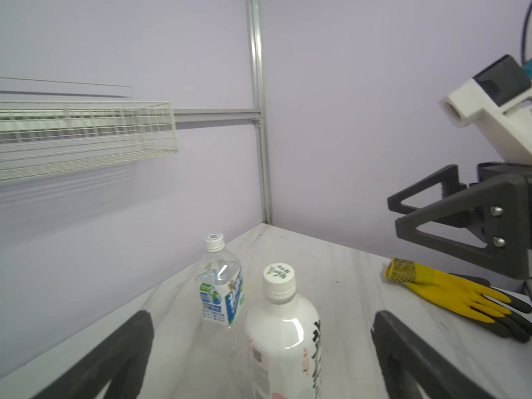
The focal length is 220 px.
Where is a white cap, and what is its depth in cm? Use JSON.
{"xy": [278, 281], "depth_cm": 19.7}
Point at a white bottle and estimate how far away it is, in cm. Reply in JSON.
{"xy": [282, 320], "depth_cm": 20.0}
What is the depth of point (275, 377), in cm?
19.8
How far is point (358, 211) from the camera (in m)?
0.702
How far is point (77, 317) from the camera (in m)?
0.470
